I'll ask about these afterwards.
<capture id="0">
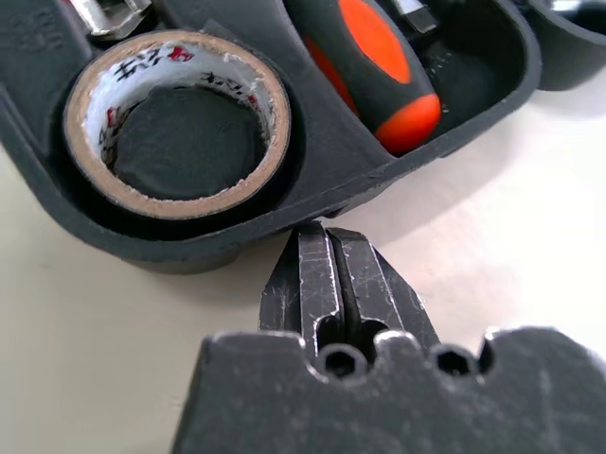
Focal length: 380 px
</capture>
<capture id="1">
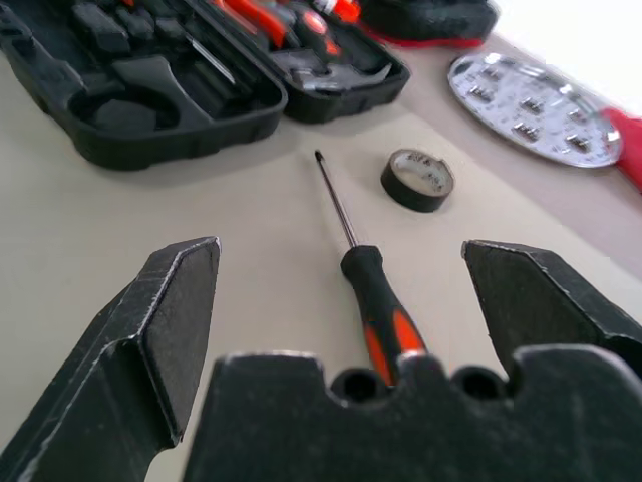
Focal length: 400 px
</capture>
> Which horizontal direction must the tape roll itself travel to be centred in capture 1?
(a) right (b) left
b
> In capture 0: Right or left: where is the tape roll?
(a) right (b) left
b
